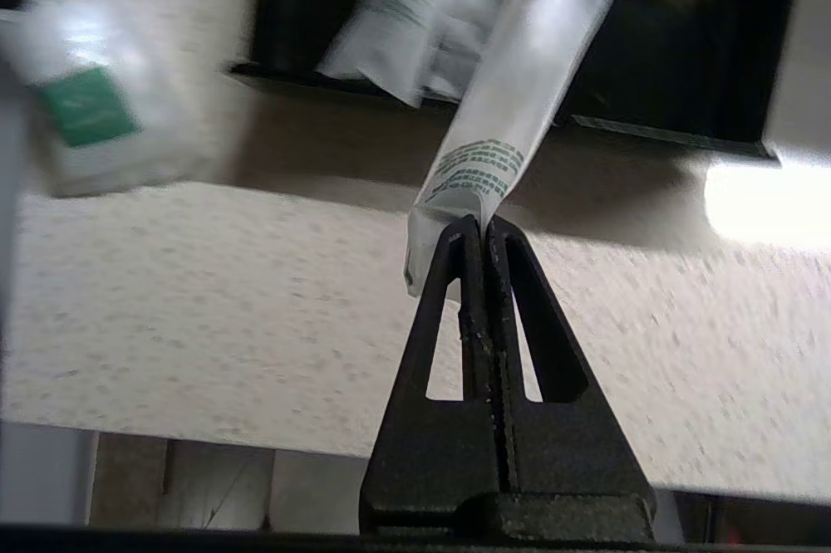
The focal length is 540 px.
**Measured side to side, is the green label at (82, 99) larger than 1 cm? Answer yes or no.**
Yes.

**Which one is closer to the lens, the long white plastic packet at (552, 16) or the green label at (82, 99), in this image? Tell me briefly.**
the long white plastic packet

